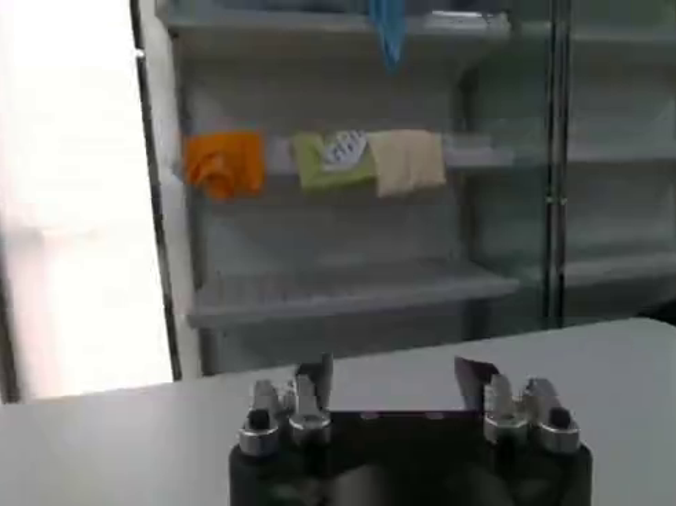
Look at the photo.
farther item, the surface at (505, 319) vs the surface at (167, 40) = surface at (505, 319)
the surface at (65, 62) depth value (m) = 1.53
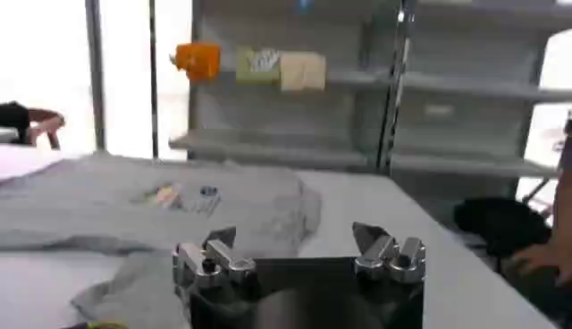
farther item, the surface at (525, 65) vs the surface at (37, 312) = surface at (525, 65)
the surface at (449, 245) depth value (m) = 0.40
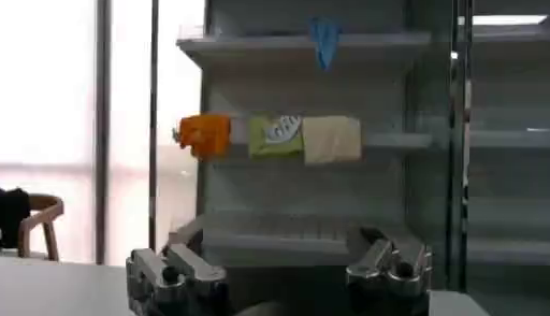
farther item, the surface at (56, 1) vs the surface at (288, 61) = surface at (56, 1)
the surface at (389, 59) depth value (m) = 1.36
